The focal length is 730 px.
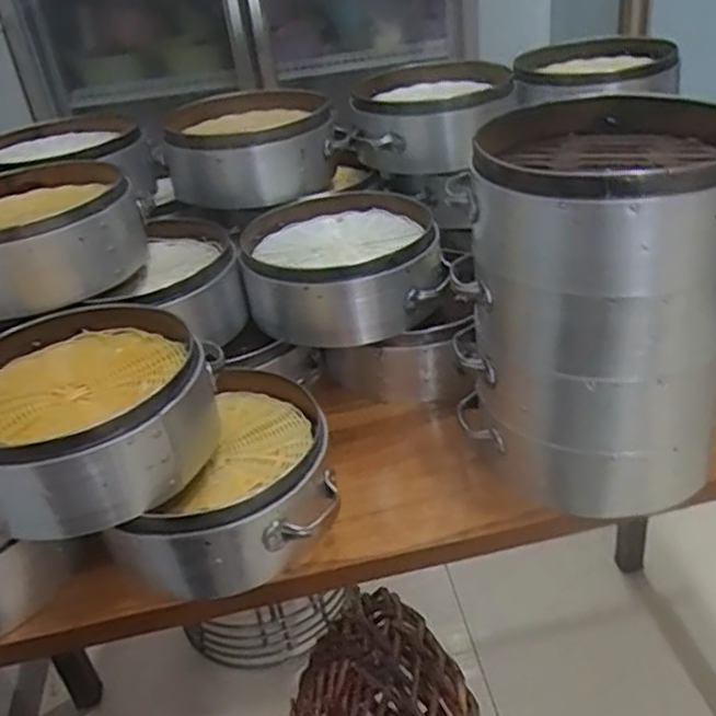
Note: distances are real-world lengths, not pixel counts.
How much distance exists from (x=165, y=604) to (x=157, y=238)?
36.6 cm

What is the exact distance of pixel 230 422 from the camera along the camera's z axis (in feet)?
2.02

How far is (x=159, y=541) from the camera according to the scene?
0.49 m

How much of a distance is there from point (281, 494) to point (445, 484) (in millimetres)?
154

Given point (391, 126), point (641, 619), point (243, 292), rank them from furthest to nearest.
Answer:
point (641, 619), point (391, 126), point (243, 292)

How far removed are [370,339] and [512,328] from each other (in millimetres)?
160

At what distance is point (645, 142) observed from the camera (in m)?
0.56

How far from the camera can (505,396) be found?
56.3 cm

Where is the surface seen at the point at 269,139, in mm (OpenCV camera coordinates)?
(-91, -225, 755)

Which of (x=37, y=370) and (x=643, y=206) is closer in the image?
(x=643, y=206)

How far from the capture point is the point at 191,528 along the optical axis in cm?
49.5

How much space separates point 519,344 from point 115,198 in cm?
36.1

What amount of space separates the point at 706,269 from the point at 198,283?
1.309ft

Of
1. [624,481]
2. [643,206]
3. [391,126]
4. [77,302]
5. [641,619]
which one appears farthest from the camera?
[641,619]

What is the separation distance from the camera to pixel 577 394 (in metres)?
0.53

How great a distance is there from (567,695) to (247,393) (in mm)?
880

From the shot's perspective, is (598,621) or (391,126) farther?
(598,621)

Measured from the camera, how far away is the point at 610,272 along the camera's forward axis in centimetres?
46.8

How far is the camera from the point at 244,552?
0.52 meters

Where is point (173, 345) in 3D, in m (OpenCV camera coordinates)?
(-0.144, -0.010, 0.573)

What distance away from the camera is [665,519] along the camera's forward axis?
4.317 feet

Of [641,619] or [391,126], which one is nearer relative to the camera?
[391,126]

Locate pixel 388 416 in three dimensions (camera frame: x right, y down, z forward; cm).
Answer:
(2.9, 5.5, 69.4)
